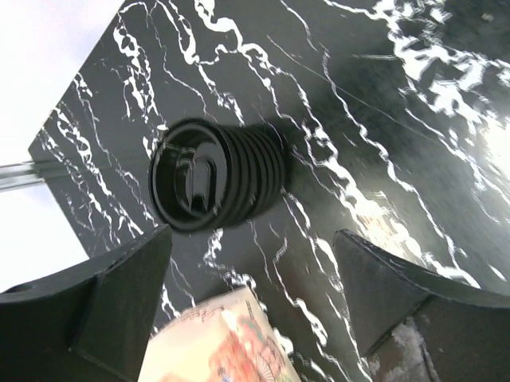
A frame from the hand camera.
Determine the left-right offset of the paper bag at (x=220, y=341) from the fingertips. Use cm.
left: 3.1 cm

